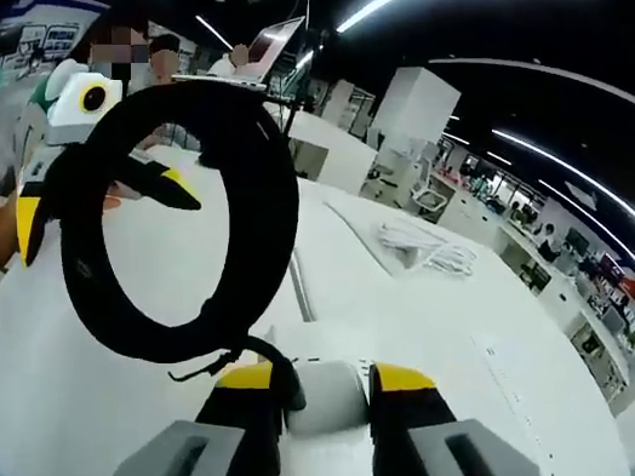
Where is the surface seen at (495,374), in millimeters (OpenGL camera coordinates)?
(238, -180, -246)

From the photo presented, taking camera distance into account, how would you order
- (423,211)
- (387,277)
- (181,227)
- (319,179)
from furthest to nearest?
(423,211) → (319,179) → (387,277) → (181,227)

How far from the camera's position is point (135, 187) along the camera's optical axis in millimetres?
190

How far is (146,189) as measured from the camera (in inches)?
7.52

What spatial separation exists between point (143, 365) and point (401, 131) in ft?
15.423

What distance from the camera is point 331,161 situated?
6.715 ft

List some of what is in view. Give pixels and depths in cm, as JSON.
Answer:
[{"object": "charger", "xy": [330, 397], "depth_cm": 9.3}]

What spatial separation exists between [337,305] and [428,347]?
12.1 cm

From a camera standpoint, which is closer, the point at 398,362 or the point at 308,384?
the point at 308,384

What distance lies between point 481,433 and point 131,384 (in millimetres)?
194

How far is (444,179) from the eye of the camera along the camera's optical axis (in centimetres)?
309.1

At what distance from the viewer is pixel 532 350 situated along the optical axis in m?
0.328

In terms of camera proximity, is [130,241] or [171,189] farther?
[130,241]

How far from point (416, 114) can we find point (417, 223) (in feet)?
13.861

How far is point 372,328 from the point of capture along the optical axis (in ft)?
0.844

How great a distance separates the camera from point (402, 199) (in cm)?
354.9

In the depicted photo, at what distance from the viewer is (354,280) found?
0.324 m

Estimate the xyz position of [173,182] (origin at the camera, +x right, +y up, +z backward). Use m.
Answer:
(-0.127, 0.051, -0.198)
